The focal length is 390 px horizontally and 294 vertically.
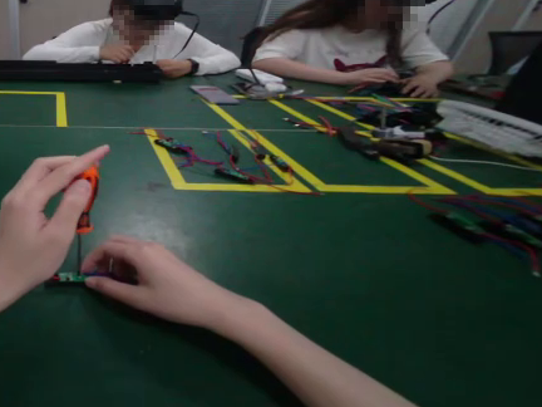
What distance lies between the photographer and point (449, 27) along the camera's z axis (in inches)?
191.19

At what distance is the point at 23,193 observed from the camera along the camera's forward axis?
0.247 meters

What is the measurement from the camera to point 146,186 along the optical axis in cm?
56.3

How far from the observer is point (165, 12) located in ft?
3.352

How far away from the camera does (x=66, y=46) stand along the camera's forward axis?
40.82 inches

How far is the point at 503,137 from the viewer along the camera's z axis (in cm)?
99.9

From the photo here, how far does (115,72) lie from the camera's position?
106.1cm

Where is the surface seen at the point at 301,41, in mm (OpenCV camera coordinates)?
(145, -750, 1505)

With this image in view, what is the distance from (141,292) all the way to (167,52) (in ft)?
4.082

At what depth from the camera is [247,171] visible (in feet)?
2.254

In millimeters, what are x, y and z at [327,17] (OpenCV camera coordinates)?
(231, -851, 1496)

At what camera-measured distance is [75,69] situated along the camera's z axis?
100.2 cm

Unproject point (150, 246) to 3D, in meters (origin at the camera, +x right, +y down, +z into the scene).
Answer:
(-0.097, 0.057, 0.370)

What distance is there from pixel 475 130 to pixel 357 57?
812 mm
